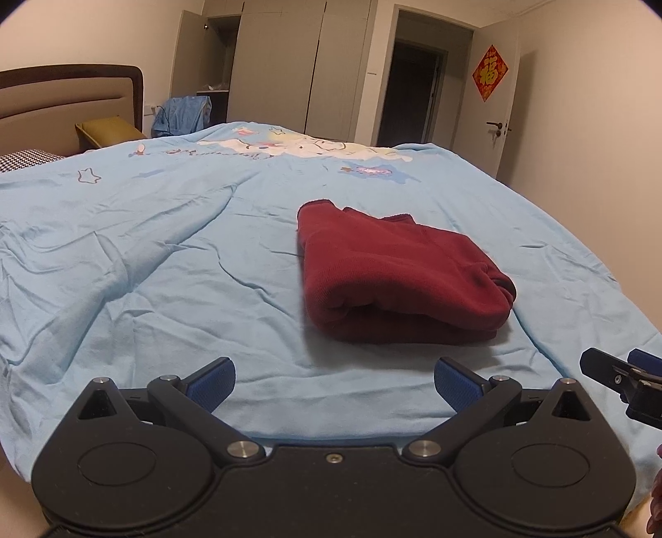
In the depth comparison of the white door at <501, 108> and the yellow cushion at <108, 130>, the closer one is the yellow cushion.
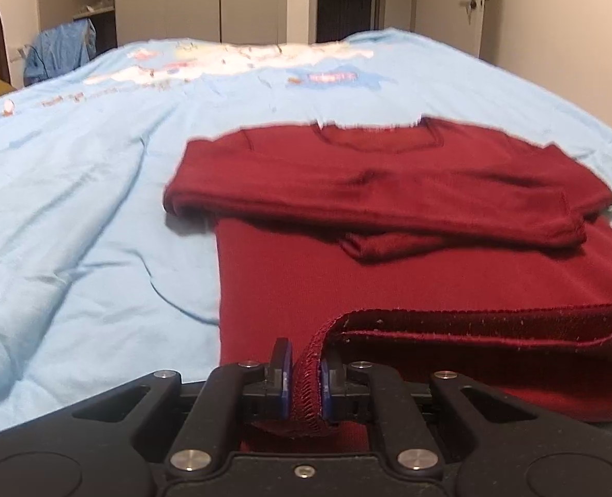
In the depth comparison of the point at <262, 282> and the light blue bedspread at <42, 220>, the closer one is the point at <262, 282>.
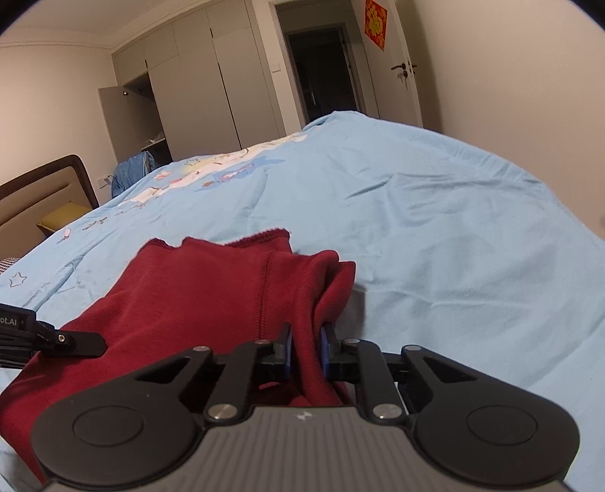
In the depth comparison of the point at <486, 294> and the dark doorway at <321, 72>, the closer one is the point at <486, 294>.
